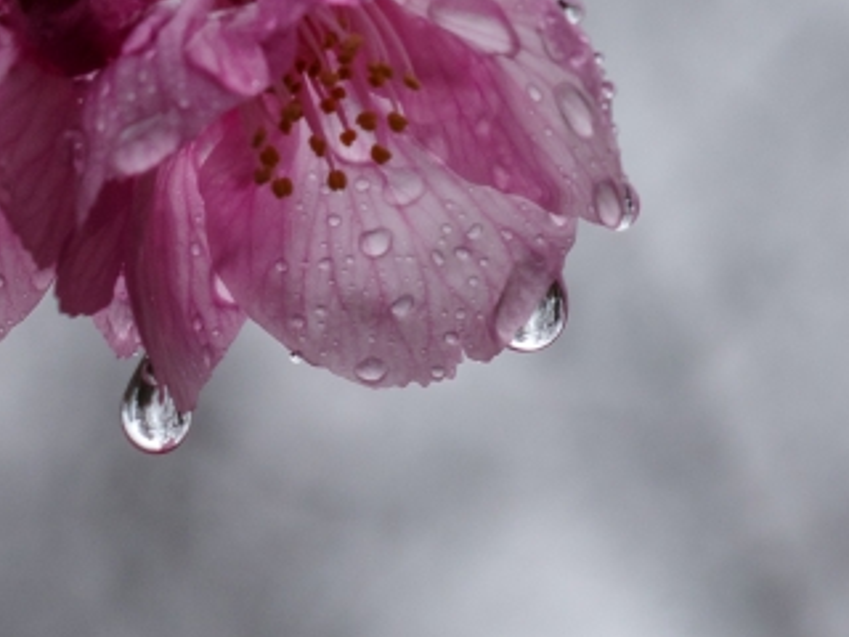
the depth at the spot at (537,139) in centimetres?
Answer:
11.3
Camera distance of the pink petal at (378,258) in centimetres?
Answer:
11.9
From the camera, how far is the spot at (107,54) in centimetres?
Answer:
10.4
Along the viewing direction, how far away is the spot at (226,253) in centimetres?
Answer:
11.6
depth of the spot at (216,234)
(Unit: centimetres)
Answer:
11.6
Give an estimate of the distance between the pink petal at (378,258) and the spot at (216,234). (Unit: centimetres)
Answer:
0.9
